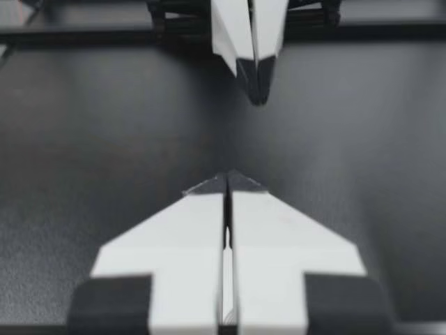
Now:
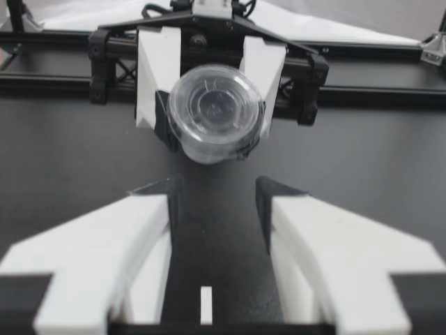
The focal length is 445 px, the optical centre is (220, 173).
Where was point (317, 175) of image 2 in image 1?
[328, 99]
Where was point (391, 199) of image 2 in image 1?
[399, 118]
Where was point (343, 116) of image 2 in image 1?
[356, 43]
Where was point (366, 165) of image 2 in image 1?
[376, 88]
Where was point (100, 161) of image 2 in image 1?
[124, 96]
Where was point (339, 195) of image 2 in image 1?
[348, 116]
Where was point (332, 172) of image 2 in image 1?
[342, 96]
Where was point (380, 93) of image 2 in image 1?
[392, 18]
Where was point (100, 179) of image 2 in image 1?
[125, 112]
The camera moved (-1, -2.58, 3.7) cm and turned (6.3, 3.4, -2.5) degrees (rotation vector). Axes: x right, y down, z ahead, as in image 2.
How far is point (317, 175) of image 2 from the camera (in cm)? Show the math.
In image 1: (328, 99)
Lens distortion: small
Without the rotation = (328, 99) rotated by (-6.3, -3.4, 2.5) degrees = (301, 153)
Disparity in y = 153 - 175 = -22 px
Pixels from centre = 153 - 173 = -20 px
Depth = (focal length * move down - pixels from centre * move ahead) / disparity = (445 * (-2.58) - (-20) * 3.7) / (-22) = (-1148.1 - (-74)) / (-22) = -1074.1 / (-22) = 48.8 cm
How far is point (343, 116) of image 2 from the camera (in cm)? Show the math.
In image 1: (356, 43)
Lens distortion: small
Without the rotation = (356, 43) rotated by (-6.3, -3.4, 2.5) degrees = (329, 101)
Disparity in y = 101 - 116 = -15 px
Pixels from centre = 101 - 173 = -72 px
Depth = (focal length * move down - pixels from centre * move ahead) / disparity = (445 * (-2.58) - (-72) * 3.7) / (-15) = (-1148.1 - (-266.4)) / (-15) = -881.7 / (-15) = 58.8 cm
